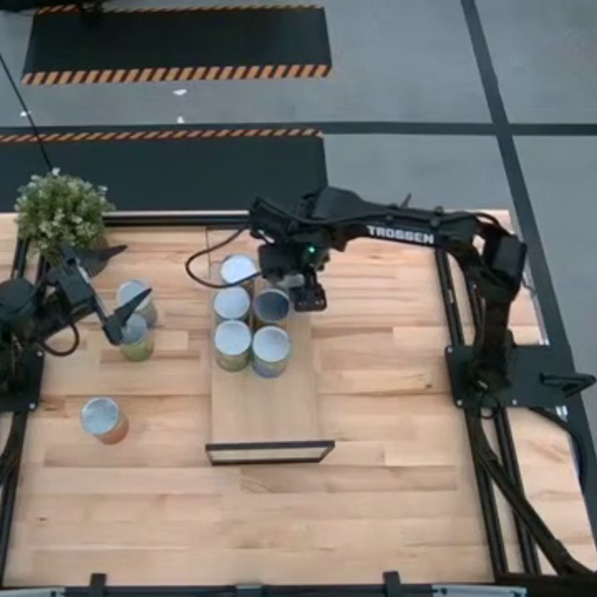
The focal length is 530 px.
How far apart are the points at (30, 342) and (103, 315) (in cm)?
11.7
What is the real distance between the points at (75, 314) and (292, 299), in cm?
35.9
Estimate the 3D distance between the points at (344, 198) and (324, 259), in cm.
14.4
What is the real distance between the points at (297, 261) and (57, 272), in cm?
37.8
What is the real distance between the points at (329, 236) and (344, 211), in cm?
4.1
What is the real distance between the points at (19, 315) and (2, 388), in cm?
27.2
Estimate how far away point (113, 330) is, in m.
0.81
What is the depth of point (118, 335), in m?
0.81
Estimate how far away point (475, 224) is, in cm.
69.7
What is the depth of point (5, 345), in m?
0.79
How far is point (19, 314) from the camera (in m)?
0.73
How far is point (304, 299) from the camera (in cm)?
90.4
